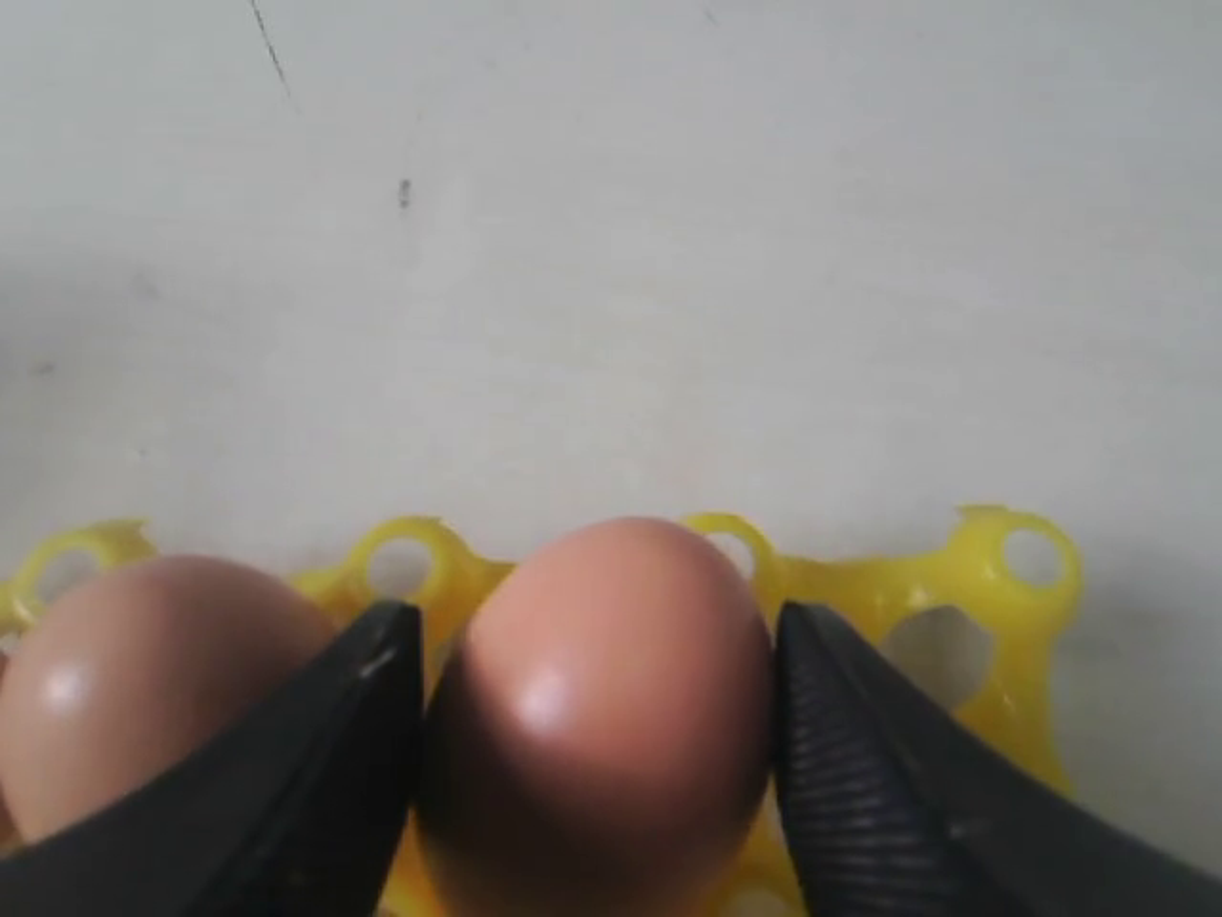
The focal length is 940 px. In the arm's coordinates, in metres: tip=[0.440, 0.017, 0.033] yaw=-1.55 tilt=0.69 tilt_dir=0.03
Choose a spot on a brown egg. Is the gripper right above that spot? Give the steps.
Brown egg: pixel (602, 709)
Going straight down, the gripper lands at: (604, 667)
Error right in the image ≈ -0.001 m
Error up in the image ≈ -0.006 m
Image right, in the arm's axes = (cos(yaw), sin(yaw)) = (cos(-1.55), sin(-1.55)) = (0.021, -1.000)
Image up, in the arm's axes = (-sin(yaw), cos(yaw)) = (1.000, 0.021)
Move = error right × image right + error up × image up = -0.001 × (0.021, -1.000) + (-0.006) × (1.000, 0.021) = (-0.006, 0.001) m
Goal = tip + move = (0.440, 0.017) + (-0.006, 0.001) = (0.434, 0.018) m
Length of the move = √((-0.006)² + 0.001²) = 0.006 m
Lined up (within 0.02 m)? 0.006 < 0.02, so yes
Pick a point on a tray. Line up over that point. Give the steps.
Tray: pixel (993, 575)
Going straight down, the gripper lands at: (604, 667)
Error right in the image ≈ 0.068 m
Error up in the image ≈ 0.020 m
Image right, in the arm's axes = (cos(yaw), sin(yaw)) = (cos(-1.55), sin(-1.55)) = (0.021, -1.000)
Image up, in the arm's axes = (-sin(yaw), cos(yaw)) = (1.000, 0.021)
Move = error right × image right + error up × image up = 0.068 × (0.021, -1.000) + 0.020 × (1.000, 0.021) = (0.021, -0.068) m
Goal = tip + move = (0.440, 0.017) + (0.021, -0.068) = (0.461, -0.051) m
Length of the move = √(0.021² + (-0.068)²) = 0.071 m
Already lined up (within 0.02 m)? 0.071 ≥ 0.02, so no
